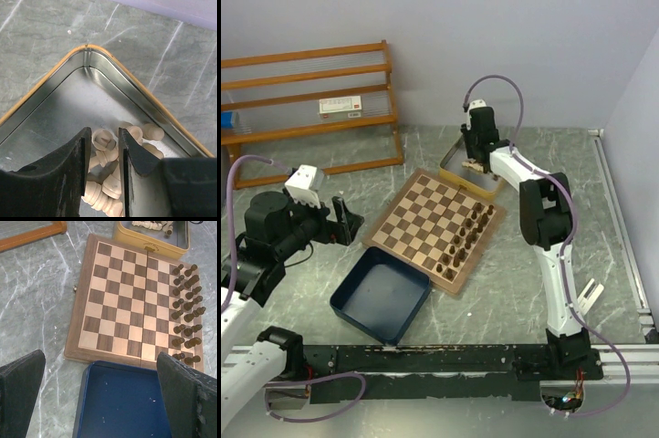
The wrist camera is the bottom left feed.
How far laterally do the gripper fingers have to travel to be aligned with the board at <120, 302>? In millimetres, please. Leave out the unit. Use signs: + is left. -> -30
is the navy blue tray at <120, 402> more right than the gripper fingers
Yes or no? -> Yes
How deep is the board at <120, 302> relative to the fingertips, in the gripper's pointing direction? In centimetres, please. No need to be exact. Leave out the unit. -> 22
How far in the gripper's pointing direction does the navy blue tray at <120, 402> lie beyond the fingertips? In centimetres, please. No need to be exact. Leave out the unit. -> 5
